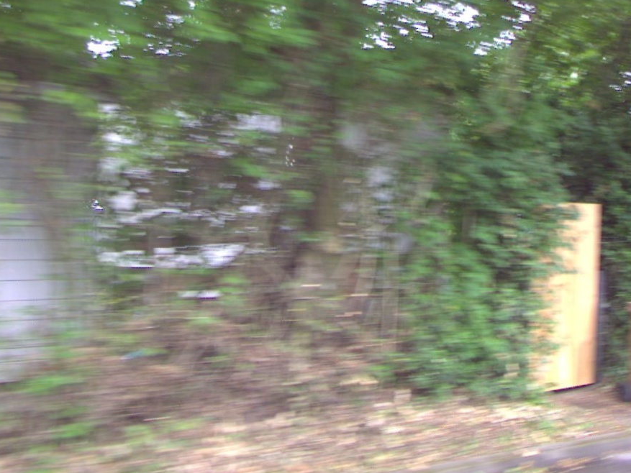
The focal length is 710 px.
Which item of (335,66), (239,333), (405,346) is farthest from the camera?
(405,346)

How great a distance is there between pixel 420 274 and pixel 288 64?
2168 mm

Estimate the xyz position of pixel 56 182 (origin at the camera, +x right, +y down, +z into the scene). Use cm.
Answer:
(-147, -29, 396)

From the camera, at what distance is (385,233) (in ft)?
21.3

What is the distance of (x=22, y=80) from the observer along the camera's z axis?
4.41m

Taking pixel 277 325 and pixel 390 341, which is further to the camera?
pixel 390 341

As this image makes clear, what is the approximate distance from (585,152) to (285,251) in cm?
386

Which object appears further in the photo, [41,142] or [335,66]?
[335,66]

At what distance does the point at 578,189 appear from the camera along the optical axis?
7.64 metres

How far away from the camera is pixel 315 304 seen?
209 inches

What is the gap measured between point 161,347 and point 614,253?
4.55 metres

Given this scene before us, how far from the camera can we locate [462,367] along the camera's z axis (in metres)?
5.80

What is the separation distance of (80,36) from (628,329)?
540 centimetres

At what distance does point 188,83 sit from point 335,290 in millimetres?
2322

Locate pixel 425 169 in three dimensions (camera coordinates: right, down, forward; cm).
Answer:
(96, -57, 631)

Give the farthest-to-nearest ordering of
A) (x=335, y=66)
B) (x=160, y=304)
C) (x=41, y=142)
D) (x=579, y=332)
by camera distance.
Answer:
(x=579, y=332) → (x=335, y=66) → (x=160, y=304) → (x=41, y=142)

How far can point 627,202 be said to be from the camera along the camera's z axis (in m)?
6.90

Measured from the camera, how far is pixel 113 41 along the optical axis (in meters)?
3.72

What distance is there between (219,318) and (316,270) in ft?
3.35

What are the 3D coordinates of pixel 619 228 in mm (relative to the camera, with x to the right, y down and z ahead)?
(3016, -72, 7155)

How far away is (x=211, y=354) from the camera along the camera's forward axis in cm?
513

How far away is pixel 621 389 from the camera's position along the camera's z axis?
658 cm

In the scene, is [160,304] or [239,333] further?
[239,333]
